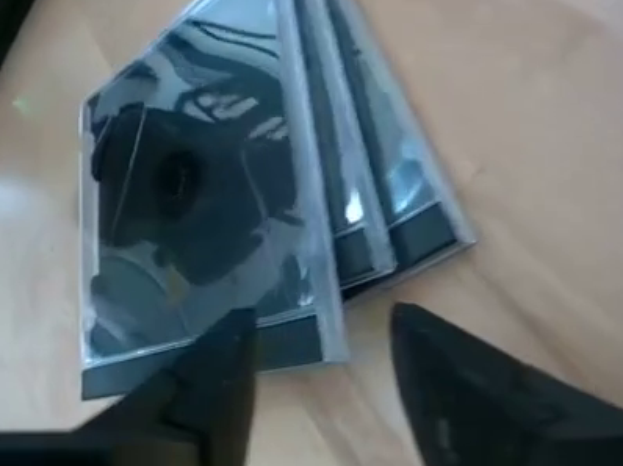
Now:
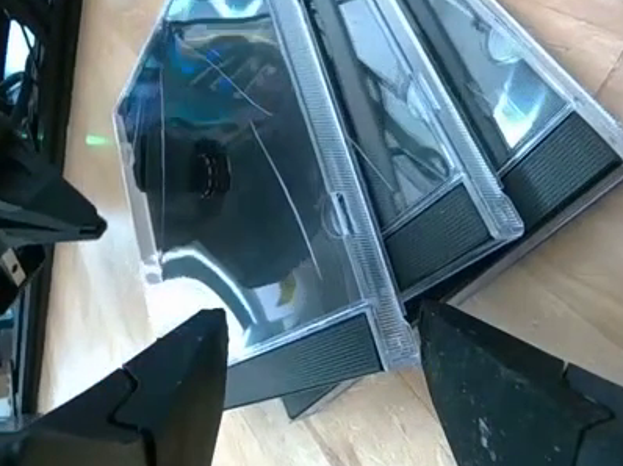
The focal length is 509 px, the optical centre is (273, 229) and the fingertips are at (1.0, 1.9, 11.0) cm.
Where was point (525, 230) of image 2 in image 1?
[395, 269]
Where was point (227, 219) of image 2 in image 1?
[189, 223]
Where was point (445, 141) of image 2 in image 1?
[361, 198]
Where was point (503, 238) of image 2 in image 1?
[380, 271]
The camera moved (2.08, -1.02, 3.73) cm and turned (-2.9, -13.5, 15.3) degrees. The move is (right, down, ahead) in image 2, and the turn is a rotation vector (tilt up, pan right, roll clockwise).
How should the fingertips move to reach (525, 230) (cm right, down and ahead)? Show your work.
Same point in image 1: (395, 269)
Lens distortion: small
With the camera's turn undone = (395, 269) rotated by (2.9, 13.5, -15.3) degrees = (534, 192)
Parallax in y = 192 - 230 = -38 px
Pixels from centre = 192 - 229 = -37 px
Depth = (focal length * move down - pixels from centre * move ahead) / parallax = (509 * (-1.02) - (-37) * 3.73) / (-38) = (-519.18 - (-138.01)) / (-38) = -381.17 / (-38) = 10.0 cm
Right of the camera = (x - centre x) * depth / focal length = (525 - 273) * 10.0 / 509 = 5.0 cm
Down from the camera = (y - centre y) * depth / focal length = (230 - 229) * 10.0 / 509 = 0.0 cm
Offset = (right, down, depth) - fingertips = (5.0, 0.0, 10.0) - (1.0, 1.9, 11.0) = (4.0, -1.9, -1.0) cm
Would the fingertips close on that exact spot? no
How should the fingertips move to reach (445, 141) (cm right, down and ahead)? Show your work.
Same point in image 1: (361, 198)
Lens distortion: small
With the camera's turn undone = (361, 198) rotated by (2.9, 13.5, -15.3) degrees = (476, 128)
Parallax in x = 476 - 445 = 31 px
Pixels from centre = 476 - 273 = 203 px
Depth = (focal length * move right - pixels from centre * move ahead) / parallax = (509 * 2.08 - 203 * 3.73) / 31 = (1058.72 - 757.19) / 31 = 301.53 / 31 = 9.7 cm
Right of the camera = (x - centre x) * depth / focal length = (445 - 273) * 9.7 / 509 = 3.3 cm
Down from the camera = (y - centre y) * depth / focal length = (141 - 229) * 9.7 / 509 = -1.7 cm
Offset = (right, down, depth) - fingertips = (3.3, -1.7, 9.7) - (1.0, 1.9, 11.0) = (2.3, -3.6, -1.3) cm
Would the fingertips close on that exact spot? no
